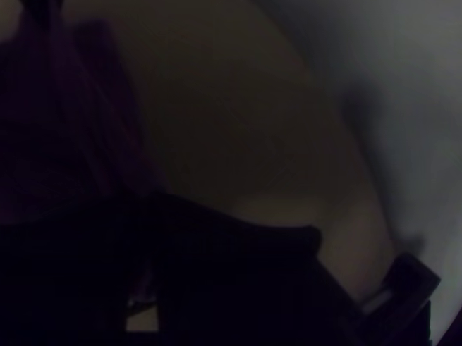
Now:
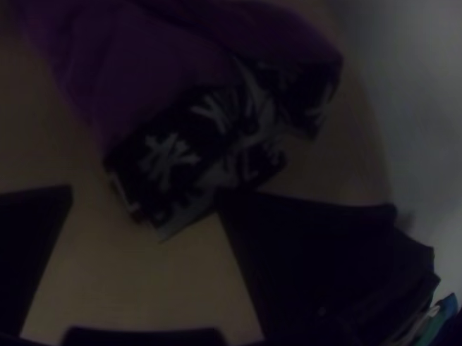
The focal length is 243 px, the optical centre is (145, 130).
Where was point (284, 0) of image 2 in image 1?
[225, 50]
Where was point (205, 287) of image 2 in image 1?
out of view
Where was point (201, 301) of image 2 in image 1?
out of view
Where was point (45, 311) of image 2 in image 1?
out of view
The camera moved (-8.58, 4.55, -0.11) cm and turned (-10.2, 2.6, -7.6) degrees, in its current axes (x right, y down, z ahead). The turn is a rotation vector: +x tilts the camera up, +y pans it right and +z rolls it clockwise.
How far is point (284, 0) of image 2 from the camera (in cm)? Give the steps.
In image 1: (225, 50)
Lens distortion: too large to triangulate
Depth by eye ~ 24.4 cm
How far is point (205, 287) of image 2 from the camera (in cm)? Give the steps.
In image 1: out of view, so can't triangulate
Depth by eye ~ 14.3 cm
